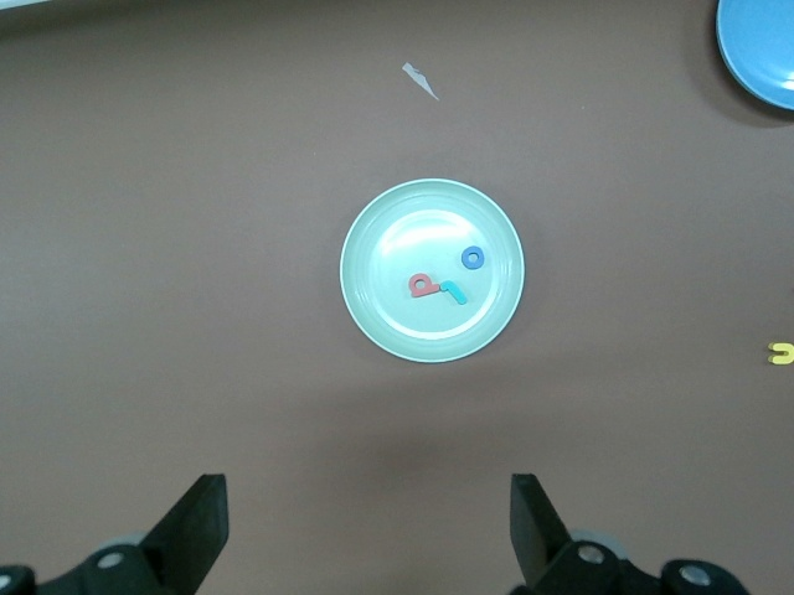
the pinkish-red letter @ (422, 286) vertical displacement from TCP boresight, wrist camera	4.7 cm up
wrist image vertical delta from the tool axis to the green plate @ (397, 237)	10.2 cm up
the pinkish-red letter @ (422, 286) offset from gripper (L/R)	3.4 cm to the right
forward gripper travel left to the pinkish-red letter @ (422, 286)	38.0 cm
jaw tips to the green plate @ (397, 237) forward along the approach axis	38.2 cm
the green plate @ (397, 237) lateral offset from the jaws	0.6 cm to the right
